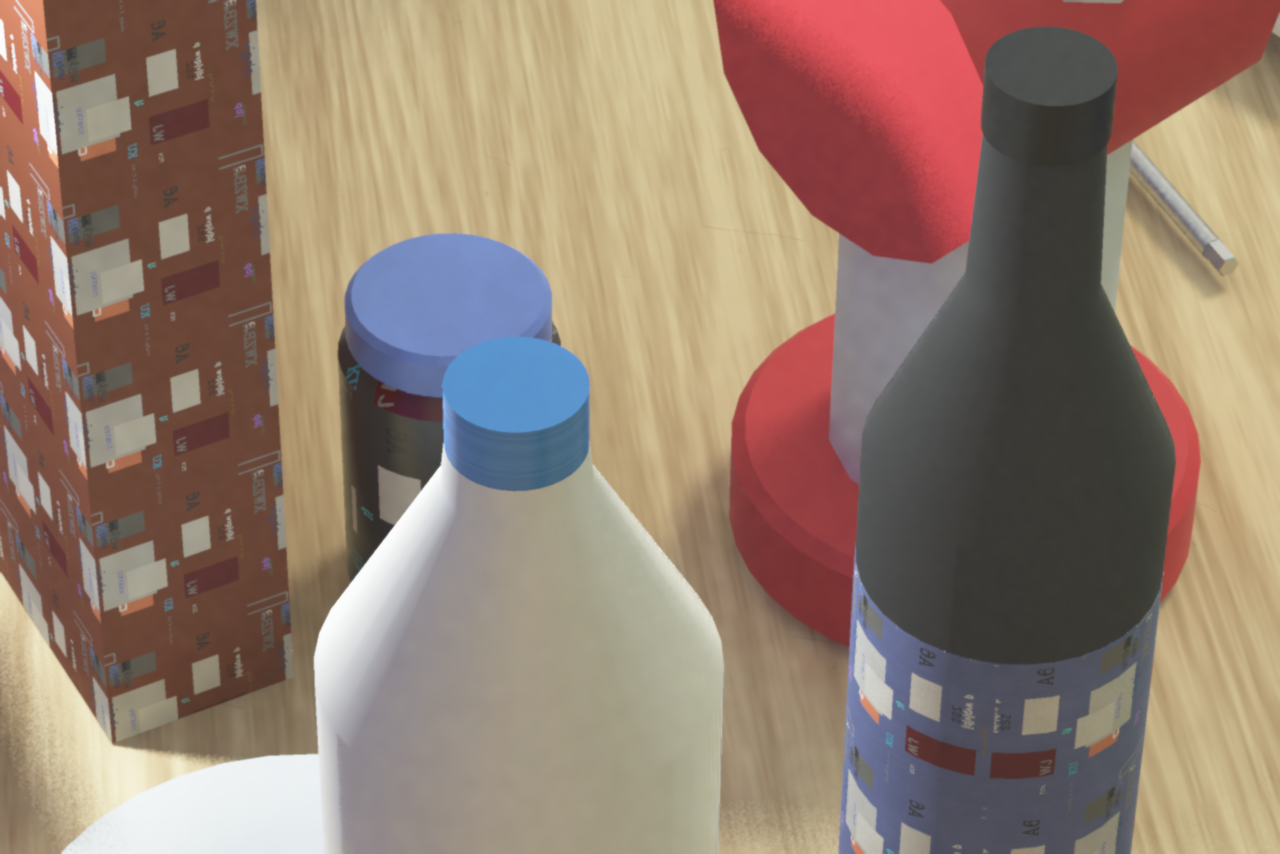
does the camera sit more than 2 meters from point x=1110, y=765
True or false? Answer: false
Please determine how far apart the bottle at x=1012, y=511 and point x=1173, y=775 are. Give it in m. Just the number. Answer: 0.23
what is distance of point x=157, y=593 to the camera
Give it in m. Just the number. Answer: 1.26
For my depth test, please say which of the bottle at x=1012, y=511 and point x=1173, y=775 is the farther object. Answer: point x=1173, y=775
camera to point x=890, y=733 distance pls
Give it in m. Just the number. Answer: 1.14
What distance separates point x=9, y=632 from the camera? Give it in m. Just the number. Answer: 1.33
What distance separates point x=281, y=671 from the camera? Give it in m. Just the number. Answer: 1.31
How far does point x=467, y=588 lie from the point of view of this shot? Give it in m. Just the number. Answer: 0.94
